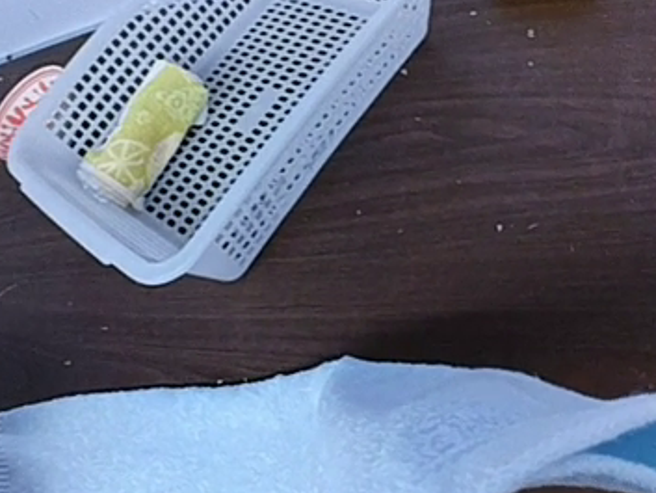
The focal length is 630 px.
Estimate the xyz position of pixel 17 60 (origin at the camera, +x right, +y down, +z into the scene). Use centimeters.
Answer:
(-43.3, -25.6, 77.9)

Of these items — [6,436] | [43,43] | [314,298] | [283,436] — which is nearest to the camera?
[283,436]

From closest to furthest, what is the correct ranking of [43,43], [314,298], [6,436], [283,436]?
[283,436]
[314,298]
[6,436]
[43,43]

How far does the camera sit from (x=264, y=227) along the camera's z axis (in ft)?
1.508

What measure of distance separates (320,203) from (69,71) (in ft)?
0.840

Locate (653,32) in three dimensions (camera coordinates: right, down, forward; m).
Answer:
(0.262, -0.182, 0.452)

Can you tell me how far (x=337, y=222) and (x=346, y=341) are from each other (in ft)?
0.308

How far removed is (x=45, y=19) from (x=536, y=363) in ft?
2.432

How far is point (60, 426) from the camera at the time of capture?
1.574 ft

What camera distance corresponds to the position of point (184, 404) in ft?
1.470

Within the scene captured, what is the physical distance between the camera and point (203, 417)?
439mm

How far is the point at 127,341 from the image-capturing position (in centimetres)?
49.7

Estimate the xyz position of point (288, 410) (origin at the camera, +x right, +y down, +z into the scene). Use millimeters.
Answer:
(-28, 110, 418)

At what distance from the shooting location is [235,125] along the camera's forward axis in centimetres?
54.4

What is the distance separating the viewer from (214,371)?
0.456 meters

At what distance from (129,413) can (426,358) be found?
0.234 m

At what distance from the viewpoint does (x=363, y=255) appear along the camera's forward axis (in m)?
0.454

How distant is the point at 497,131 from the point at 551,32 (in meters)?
0.111

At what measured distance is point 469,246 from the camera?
1.402 feet

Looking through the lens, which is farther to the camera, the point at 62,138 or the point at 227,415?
the point at 62,138

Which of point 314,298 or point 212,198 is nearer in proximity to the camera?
point 314,298

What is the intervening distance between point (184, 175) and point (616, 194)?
0.352 m

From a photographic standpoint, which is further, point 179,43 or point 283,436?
point 179,43
